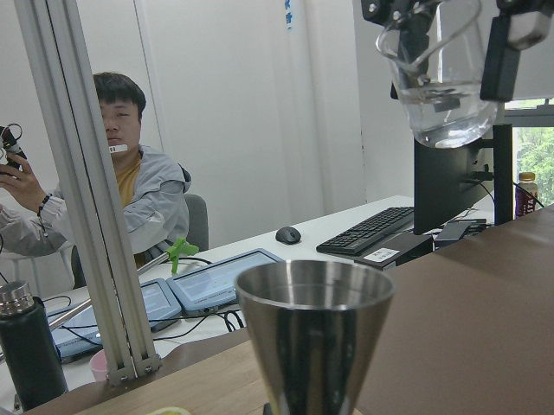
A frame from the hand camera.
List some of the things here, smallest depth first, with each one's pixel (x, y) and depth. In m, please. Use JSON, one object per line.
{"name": "silver metal cup", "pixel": [313, 328], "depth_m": 0.191}
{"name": "black thermos bottle", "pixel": [32, 358], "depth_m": 0.626}
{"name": "pink cup", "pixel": [98, 363], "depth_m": 0.650}
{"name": "black computer monitor", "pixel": [448, 182], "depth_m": 0.924}
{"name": "black box", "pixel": [404, 247], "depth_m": 0.983}
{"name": "plastic drink bottle", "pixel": [526, 194], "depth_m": 1.102}
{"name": "green plastic object", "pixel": [181, 246], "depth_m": 1.146}
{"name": "black keyboard", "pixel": [353, 241], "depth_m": 1.178}
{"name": "black computer mouse", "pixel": [286, 235], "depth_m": 1.316}

